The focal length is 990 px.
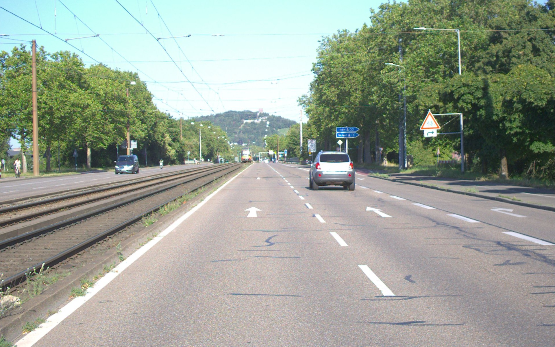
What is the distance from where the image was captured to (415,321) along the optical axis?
9.09 meters

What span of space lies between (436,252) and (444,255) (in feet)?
1.76

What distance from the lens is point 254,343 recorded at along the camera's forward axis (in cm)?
807

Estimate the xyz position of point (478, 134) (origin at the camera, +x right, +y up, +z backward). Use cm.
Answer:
(1166, 201, -5706)

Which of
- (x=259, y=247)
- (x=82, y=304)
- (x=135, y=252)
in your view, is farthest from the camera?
(x=259, y=247)

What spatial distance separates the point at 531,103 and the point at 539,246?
2210 cm

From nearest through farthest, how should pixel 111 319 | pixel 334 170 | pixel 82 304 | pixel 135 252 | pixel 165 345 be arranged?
pixel 165 345 → pixel 111 319 → pixel 82 304 → pixel 135 252 → pixel 334 170

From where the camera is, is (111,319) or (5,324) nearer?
(5,324)

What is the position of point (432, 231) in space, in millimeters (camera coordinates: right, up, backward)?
(3121, -1225, -19782)

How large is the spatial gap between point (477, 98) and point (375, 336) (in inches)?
1569

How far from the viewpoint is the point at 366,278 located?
12.3 metres

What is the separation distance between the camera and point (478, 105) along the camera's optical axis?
156 ft

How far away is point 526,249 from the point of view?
52.7 ft

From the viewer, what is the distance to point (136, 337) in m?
8.35

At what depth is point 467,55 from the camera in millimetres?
70177

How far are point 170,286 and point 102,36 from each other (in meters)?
24.1

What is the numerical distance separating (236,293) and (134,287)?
127 centimetres

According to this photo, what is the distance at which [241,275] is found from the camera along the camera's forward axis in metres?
12.6

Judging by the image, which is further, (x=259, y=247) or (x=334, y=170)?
(x=334, y=170)

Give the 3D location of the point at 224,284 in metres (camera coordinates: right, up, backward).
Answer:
(-0.61, -1.35, -11.78)

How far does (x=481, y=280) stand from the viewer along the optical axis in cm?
1210

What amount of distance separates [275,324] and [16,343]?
2309mm

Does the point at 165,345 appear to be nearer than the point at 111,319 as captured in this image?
Yes
